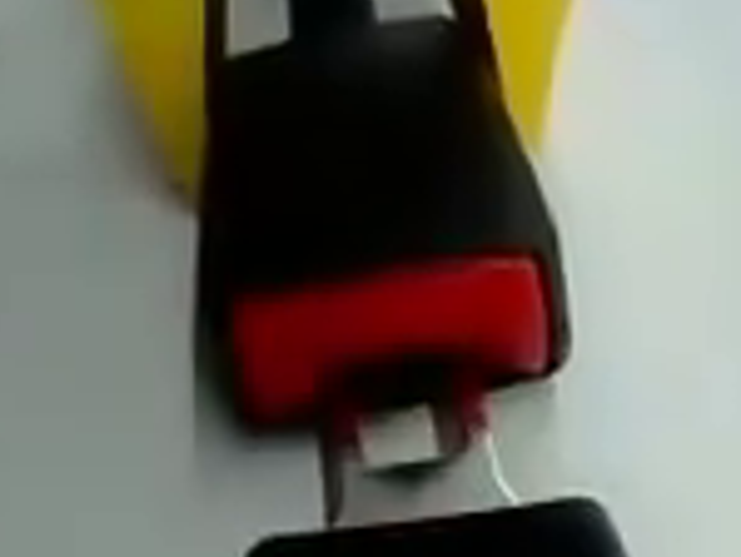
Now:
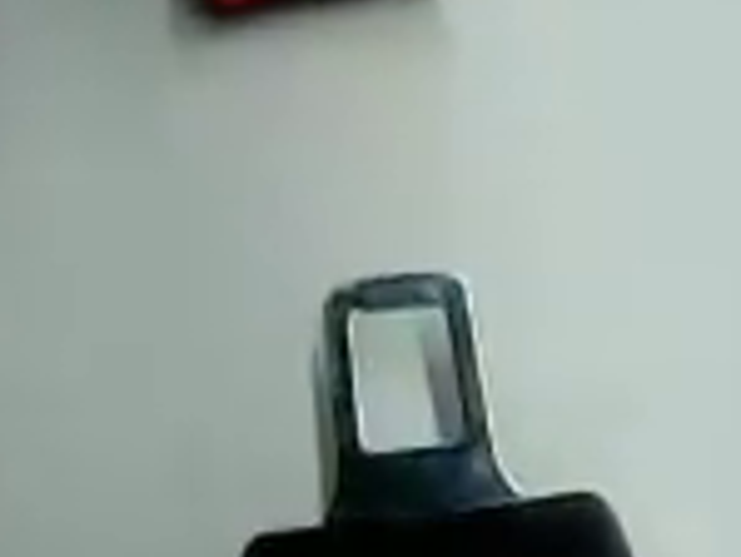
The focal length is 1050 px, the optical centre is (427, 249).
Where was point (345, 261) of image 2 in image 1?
out of view
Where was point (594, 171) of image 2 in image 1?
out of view
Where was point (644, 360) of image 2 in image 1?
out of view
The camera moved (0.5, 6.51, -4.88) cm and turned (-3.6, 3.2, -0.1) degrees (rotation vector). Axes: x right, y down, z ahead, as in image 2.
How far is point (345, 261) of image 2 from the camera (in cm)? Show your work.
Match in image 1: out of view, so can't triangulate
Estimated depth ≈ 16.3 cm
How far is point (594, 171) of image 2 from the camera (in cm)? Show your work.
Match in image 1: out of view, so can't triangulate
Estimated depth ≈ 17.1 cm
